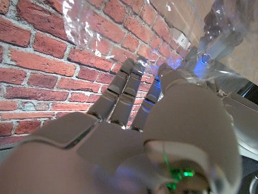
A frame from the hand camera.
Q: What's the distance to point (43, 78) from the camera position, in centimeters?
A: Approx. 51.0 cm.
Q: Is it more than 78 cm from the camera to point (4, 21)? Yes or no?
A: No.
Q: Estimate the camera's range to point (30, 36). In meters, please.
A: Approx. 0.413 m.
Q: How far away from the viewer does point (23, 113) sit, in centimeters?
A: Approx. 58.0 cm.
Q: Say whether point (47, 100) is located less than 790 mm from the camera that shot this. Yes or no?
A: Yes.
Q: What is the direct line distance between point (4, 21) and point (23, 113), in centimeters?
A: Approx. 34.7 cm.
